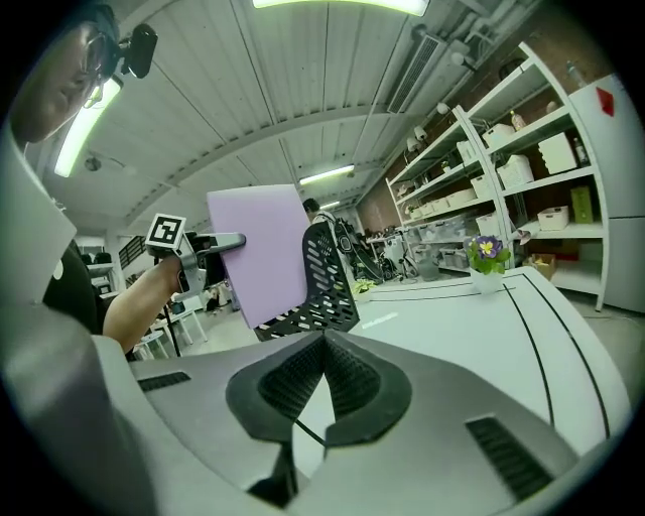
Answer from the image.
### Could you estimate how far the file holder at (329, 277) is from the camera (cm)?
Roughly 39.1 cm from the viewpoint.

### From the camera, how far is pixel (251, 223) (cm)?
33.7 cm from the camera.

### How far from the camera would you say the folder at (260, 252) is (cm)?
Depth: 33.2 cm.

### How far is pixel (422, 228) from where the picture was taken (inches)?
I'd estimate 91.9 in.

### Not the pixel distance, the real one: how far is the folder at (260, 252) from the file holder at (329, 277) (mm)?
Just about 181 mm.

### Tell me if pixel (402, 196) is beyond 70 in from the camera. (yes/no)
yes

